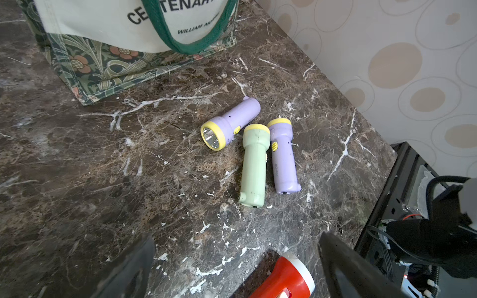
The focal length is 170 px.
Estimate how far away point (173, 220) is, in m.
0.219
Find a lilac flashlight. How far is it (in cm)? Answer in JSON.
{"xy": [287, 185], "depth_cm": 25.9}
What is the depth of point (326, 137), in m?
0.381
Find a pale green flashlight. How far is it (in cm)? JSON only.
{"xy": [256, 131], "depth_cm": 26.7}
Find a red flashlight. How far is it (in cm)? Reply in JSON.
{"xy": [289, 282], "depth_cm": 19.3}
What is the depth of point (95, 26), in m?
0.183
